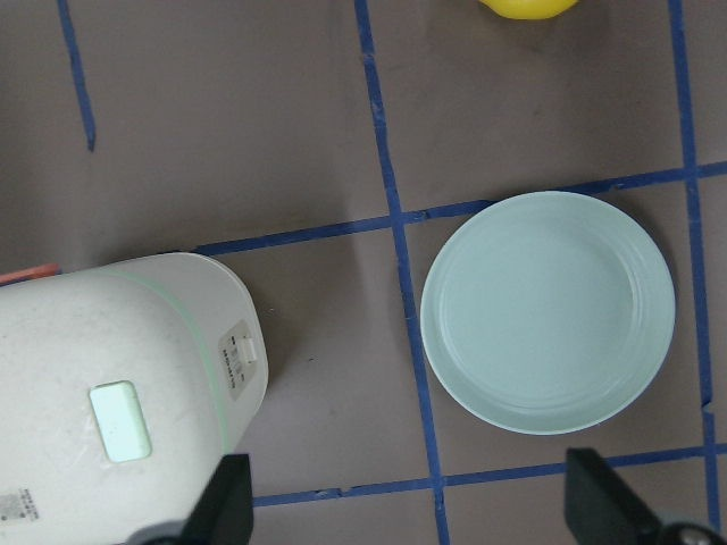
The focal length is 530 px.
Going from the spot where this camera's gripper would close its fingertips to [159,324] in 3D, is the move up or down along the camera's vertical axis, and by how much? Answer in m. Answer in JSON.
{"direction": "up", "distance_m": 0.029}

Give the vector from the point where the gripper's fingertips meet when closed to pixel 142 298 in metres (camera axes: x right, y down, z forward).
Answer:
(-0.136, -0.043, 0.133)

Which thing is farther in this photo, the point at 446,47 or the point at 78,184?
the point at 78,184

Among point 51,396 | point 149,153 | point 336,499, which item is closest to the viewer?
point 51,396

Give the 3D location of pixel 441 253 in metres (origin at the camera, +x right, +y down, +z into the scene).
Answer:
(0.060, -0.015, 0.423)

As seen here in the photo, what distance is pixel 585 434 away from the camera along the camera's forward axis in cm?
46.1

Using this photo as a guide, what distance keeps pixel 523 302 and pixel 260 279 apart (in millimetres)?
224

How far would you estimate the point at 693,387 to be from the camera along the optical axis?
1.470ft

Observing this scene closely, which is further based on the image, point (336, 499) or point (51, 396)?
point (336, 499)

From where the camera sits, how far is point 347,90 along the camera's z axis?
1.411ft

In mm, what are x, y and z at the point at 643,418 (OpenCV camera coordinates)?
(240, 126, 455)

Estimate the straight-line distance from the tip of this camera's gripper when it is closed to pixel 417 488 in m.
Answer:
0.35

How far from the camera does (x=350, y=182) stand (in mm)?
441

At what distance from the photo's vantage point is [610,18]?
0.41 meters

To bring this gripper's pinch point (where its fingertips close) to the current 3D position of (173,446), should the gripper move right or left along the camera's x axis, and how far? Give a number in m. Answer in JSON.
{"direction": "left", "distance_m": 0.118}

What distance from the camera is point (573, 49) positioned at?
414 millimetres

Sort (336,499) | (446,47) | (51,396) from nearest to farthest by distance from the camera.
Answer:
(51,396)
(446,47)
(336,499)

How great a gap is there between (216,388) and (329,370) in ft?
0.53

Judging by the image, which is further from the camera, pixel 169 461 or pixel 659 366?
pixel 659 366

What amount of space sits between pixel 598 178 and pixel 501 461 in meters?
0.26

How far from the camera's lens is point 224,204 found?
17.76 inches

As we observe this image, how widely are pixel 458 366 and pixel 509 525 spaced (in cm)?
16.2

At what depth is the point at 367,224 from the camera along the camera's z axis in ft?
1.46

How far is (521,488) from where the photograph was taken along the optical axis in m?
0.47

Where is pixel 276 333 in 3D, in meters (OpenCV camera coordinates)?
(-0.079, 0.054, 0.466)

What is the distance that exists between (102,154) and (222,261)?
5.35 inches

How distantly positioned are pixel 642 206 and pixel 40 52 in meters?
0.52
